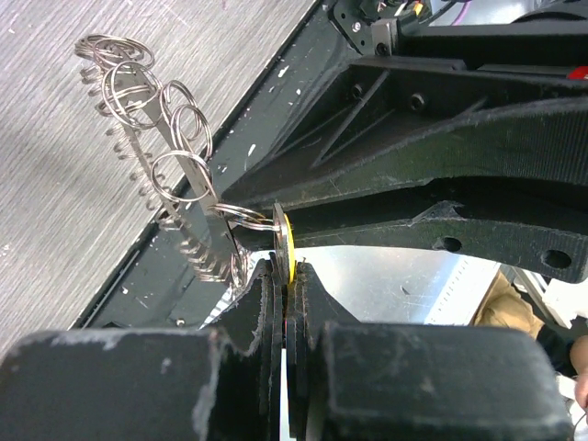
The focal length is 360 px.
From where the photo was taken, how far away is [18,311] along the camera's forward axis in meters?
0.31

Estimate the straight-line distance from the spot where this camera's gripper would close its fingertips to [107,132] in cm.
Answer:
24.4

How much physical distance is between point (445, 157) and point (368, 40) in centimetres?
39.9

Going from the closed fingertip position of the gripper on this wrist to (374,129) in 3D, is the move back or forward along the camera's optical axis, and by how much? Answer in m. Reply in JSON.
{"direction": "back", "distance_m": 0.022}

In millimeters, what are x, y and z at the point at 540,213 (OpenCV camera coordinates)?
(78, -3, 113)

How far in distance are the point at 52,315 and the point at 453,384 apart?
0.39 metres

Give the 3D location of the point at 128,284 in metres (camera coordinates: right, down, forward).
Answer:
(-0.166, 0.062, 0.358)

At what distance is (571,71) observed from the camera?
96 millimetres

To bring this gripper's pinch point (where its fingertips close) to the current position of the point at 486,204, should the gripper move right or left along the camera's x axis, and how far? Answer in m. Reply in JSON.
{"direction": "right", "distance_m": 0.069}

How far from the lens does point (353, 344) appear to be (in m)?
0.03

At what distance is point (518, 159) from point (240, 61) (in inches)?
13.41

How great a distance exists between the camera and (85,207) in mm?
326

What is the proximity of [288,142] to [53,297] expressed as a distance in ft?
0.99

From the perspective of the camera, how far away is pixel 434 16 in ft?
1.64

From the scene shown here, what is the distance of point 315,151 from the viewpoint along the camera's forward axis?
131 millimetres

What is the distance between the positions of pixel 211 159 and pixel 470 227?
0.30m

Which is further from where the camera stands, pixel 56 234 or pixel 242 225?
pixel 56 234

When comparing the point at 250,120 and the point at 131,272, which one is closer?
the point at 131,272

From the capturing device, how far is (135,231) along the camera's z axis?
1.156 feet

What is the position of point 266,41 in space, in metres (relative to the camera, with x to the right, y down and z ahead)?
(-0.030, -0.194, 0.385)

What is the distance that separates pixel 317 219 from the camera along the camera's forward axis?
0.468 feet

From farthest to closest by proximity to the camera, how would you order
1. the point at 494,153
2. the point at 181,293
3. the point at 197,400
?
the point at 181,293, the point at 494,153, the point at 197,400

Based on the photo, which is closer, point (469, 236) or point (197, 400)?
point (197, 400)

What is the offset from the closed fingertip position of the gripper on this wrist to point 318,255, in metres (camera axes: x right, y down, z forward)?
(0.034, 0.025, 0.324)

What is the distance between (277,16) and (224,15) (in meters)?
0.06

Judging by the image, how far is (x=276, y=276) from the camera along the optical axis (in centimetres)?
12.0

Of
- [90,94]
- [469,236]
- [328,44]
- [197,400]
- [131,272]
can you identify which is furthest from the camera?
[328,44]
